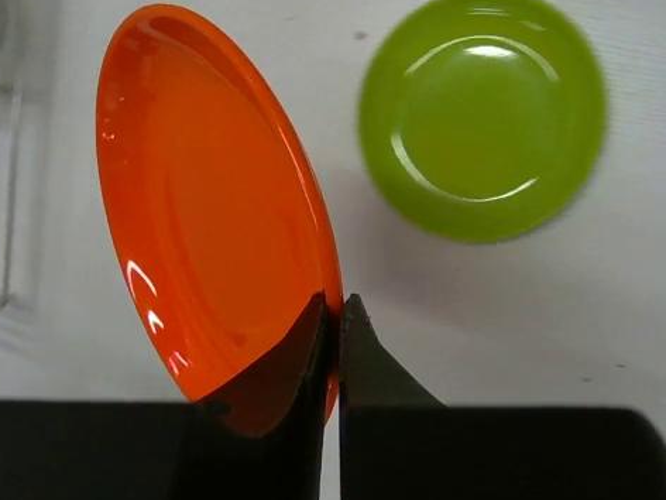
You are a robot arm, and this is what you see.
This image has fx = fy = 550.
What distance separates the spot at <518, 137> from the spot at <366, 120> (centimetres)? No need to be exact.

10 cm

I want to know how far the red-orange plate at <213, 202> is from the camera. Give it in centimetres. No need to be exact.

21 cm

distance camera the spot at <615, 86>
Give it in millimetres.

311 mm

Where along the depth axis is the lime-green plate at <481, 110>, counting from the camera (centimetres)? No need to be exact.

34 cm

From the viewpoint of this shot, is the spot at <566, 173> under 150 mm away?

No

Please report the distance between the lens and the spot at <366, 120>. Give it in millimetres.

364 mm

